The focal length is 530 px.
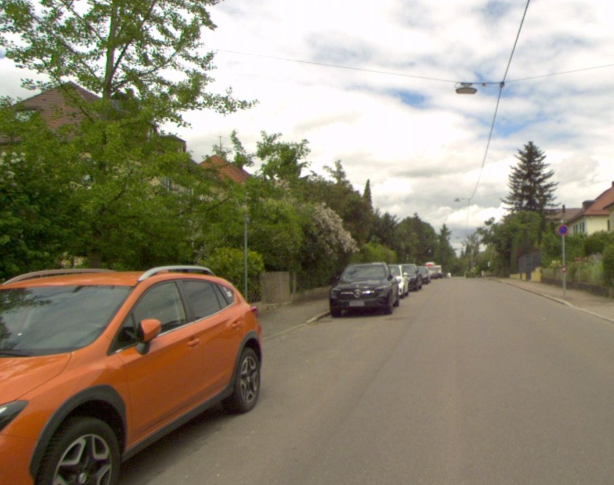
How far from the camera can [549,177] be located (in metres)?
70.1

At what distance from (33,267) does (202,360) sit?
378cm

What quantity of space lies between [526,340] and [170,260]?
8.55m

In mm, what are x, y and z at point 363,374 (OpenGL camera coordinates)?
(949, -2050, -8230)

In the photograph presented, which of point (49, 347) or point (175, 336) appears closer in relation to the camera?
point (175, 336)

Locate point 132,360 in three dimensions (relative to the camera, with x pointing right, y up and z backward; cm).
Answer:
(-135, -99, -492)

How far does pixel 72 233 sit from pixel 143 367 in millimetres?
6106

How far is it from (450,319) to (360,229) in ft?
36.7

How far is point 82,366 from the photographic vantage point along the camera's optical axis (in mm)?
4081

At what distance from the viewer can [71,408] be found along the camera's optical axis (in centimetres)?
361

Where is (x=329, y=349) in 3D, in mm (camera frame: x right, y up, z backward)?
(556, -2160, -10836)

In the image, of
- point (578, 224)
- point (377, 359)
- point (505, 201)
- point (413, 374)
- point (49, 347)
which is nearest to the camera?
point (49, 347)

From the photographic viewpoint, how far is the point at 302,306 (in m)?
20.3

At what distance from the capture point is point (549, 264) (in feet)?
108

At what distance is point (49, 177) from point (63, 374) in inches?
224

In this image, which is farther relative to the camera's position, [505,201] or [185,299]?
[505,201]

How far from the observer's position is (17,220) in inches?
317

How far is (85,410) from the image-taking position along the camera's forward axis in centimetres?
369

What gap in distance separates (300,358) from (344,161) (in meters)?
50.9

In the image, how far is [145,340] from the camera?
5.16 metres

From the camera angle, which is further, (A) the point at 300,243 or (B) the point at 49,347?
(A) the point at 300,243

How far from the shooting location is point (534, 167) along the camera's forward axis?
7169 centimetres

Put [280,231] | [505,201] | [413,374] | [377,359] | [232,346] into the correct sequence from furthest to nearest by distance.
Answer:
[505,201]
[280,231]
[377,359]
[413,374]
[232,346]
